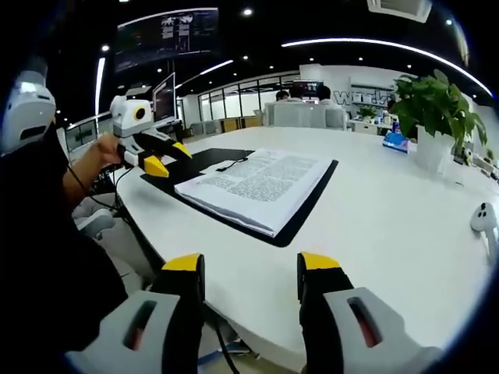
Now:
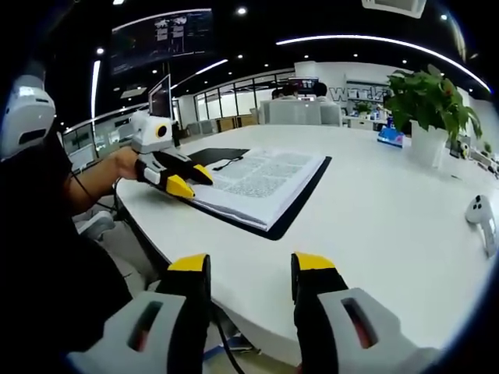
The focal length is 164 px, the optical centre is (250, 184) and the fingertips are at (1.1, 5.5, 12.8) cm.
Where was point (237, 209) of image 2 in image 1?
[242, 212]
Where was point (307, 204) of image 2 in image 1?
[314, 209]
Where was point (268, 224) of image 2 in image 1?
[275, 230]
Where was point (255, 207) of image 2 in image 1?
[260, 211]
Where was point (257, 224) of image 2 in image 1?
[263, 230]
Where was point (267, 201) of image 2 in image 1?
[273, 205]
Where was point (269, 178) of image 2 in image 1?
[275, 180]
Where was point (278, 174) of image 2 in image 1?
[284, 176]
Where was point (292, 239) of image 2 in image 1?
[298, 243]
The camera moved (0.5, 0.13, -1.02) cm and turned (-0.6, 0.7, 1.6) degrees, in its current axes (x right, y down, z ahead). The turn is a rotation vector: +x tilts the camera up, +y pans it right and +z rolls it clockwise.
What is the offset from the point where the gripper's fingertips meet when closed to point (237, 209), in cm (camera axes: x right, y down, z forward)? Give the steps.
Match in image 1: (242, 212)
Lens distortion: small
Corrected for the turn = (242, 212) rotated by (0.6, -0.7, -1.6) degrees = (241, 210)
Parallax in x = 241 - 237 = 4 px, too small to triangulate
Estimated depth: about 20.4 cm
Right of the camera = (x - centre x) * depth / focal length = (237 - 250) * 20.4 / 164 = -1.6 cm
Down from the camera = (y - centre y) * depth / focal length = (209 - 184) * 20.4 / 164 = 3.1 cm
Offset = (right, down, depth) - fingertips = (-1.6, 3.1, 20.4) - (1.1, 5.5, 12.8) = (-2.7, -2.4, 7.6) cm
Between the fingers? no
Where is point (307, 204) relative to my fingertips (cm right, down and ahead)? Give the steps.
Match in image 1: (314, 209)
Lens distortion: small
Corrected for the turn = (314, 209) rotated by (0.6, -0.7, -1.6) degrees = (312, 205)
Parallax in x = 312 - 307 = 5 px, too small to triangulate
Estimated depth: about 22.0 cm
Right of the camera: about 8.1 cm
Down from the camera: about 2.8 cm
Offset = (right, down, depth) - fingertips = (8.1, 2.8, 22.0) - (1.1, 5.5, 12.8) = (7.0, -2.7, 9.2) cm
Between the fingers? no
